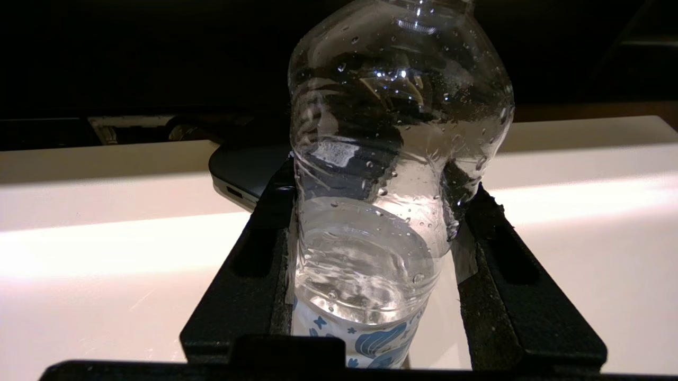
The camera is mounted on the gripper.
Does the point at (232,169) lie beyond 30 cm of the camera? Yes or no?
No
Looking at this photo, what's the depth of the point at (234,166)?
Roughly 22.0 cm
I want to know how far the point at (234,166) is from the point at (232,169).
Roughly 0.2 cm
